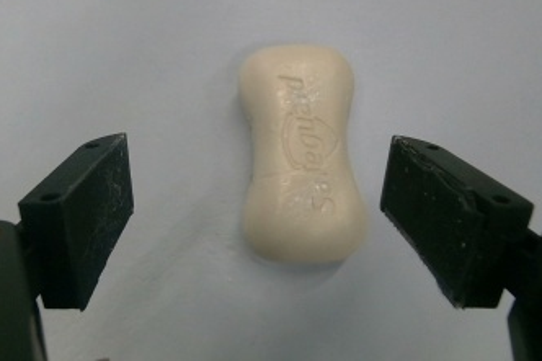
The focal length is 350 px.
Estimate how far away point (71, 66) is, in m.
0.177
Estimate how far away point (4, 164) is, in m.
0.167
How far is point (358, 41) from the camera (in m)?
0.183
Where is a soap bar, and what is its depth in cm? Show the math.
Position in the image: (306, 218)
Edge pixels: (300, 45), (306, 261)
Apparent size = √((306 - 300)² + (261 - 45)²) = 216 px
Physical size ≈ 8.9 cm
Depth = focal length × physical size / apparent size = 350 × 8.9 / 216 = 14.4 cm
